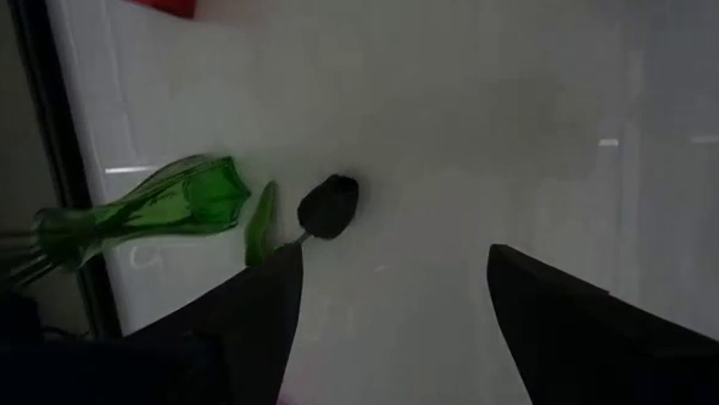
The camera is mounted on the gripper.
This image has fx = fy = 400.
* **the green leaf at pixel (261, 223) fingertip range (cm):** 21
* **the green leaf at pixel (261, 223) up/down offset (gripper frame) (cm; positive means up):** -7
